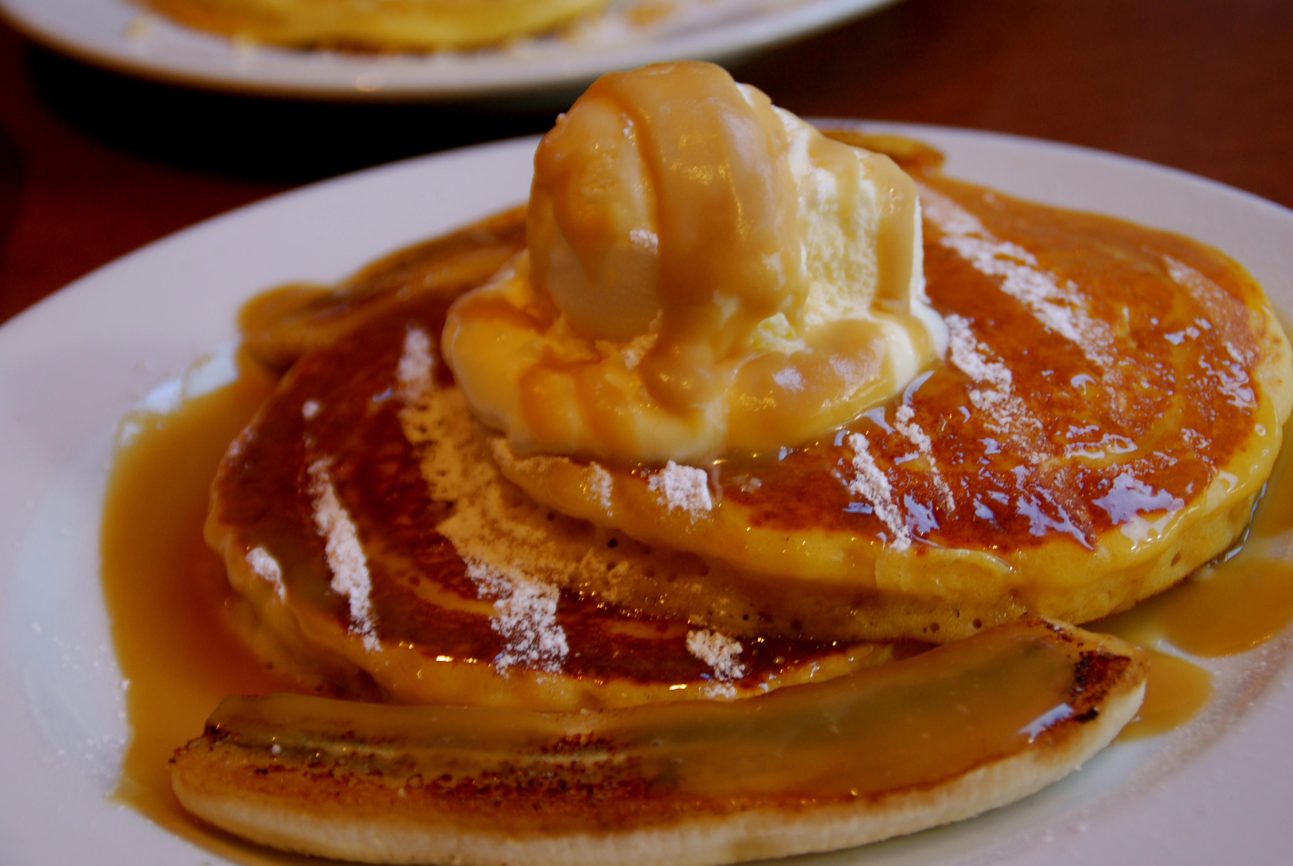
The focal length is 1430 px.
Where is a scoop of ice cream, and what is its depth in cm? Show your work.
Pixel: (696, 280)
Opposite edges: (444, 342), (917, 229)
Size in pixels = sqrt((917 - 444)^2 + (342 - 229)^2) = 486 px
Real size: about 7.5 cm
Depth = focal length * real size / size in pixels = 1430 * 7.5 / 486 = 22.1 cm
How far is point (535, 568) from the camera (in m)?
0.228
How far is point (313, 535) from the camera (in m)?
0.239
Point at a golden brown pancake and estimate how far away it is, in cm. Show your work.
Pixel: (424, 596)
Opposite edges: (233, 445), (874, 663)
Size in pixels = sqrt((874 - 233)^2 + (663 - 445)^2) = 677 px
Real size: about 10.9 cm
Depth = focal length * real size / size in pixels = 1430 * 10.9 / 677 = 23.0 cm
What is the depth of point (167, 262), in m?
0.307
